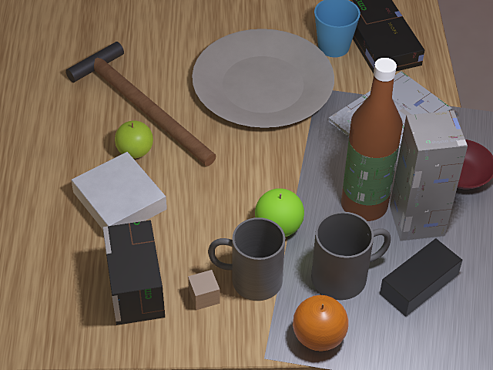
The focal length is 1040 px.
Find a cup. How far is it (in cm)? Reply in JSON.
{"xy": [336, 25], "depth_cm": 191.6}
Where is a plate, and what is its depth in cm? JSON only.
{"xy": [263, 78], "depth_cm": 185.6}
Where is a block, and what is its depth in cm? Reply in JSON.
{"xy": [420, 277], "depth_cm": 153.3}
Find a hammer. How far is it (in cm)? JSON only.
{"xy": [139, 99], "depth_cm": 179.0}
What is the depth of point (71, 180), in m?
1.700
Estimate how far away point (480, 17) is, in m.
3.372
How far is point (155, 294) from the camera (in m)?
1.479
